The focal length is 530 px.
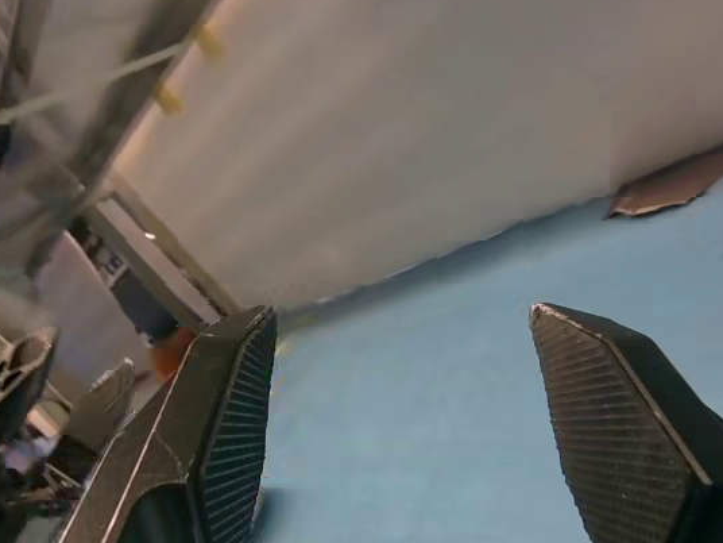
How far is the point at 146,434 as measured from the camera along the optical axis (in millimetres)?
66

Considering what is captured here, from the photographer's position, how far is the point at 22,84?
0.474 meters

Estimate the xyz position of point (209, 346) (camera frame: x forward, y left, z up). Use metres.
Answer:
(0.080, 0.023, -0.011)

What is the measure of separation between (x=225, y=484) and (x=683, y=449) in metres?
0.056

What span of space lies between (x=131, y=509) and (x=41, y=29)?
49.7 centimetres

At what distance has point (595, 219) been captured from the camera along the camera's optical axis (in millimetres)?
489

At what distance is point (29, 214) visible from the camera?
847 mm

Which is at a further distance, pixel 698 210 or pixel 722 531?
pixel 698 210

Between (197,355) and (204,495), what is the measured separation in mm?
22

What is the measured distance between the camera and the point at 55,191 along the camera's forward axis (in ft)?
2.743

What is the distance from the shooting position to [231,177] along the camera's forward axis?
0.814 metres

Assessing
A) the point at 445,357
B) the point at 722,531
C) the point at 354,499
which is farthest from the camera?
the point at 445,357

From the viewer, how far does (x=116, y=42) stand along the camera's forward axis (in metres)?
0.547

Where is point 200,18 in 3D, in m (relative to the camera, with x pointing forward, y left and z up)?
(0.638, 0.198, 0.311)

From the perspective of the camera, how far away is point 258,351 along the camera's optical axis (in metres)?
0.086

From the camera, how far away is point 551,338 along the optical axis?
0.097 m

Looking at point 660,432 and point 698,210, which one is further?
point 698,210

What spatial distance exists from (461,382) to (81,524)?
36.9cm

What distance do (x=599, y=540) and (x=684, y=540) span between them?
1.8cm

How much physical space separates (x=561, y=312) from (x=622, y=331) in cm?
1.4

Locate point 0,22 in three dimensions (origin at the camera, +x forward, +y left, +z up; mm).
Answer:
(396, 280, 193)

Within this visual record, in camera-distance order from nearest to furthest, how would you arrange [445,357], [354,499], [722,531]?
[722,531], [354,499], [445,357]

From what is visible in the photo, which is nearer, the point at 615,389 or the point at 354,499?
the point at 615,389
